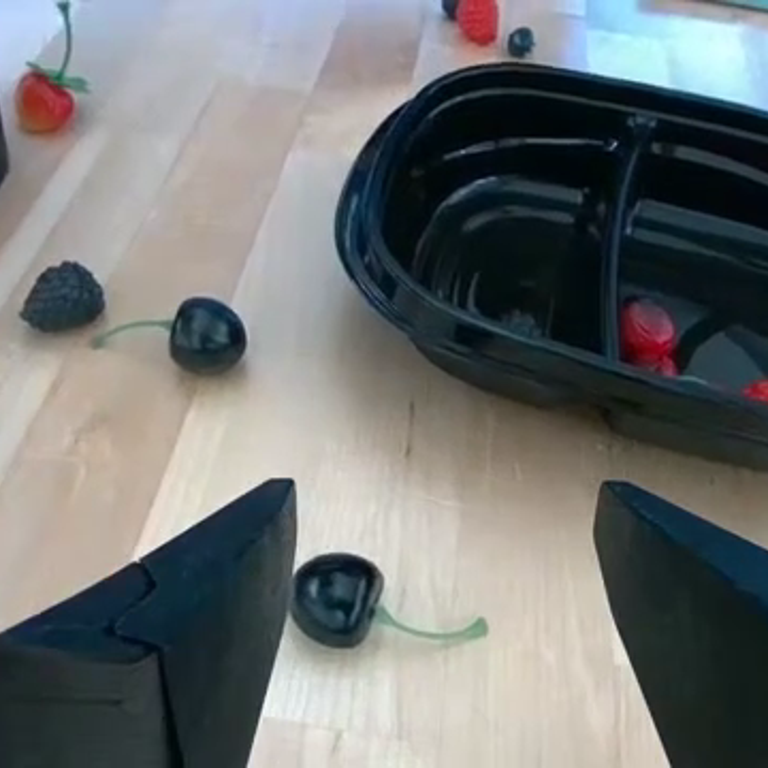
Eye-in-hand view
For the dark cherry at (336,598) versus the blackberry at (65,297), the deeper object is the blackberry.
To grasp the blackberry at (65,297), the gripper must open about 2.3 centimetres.
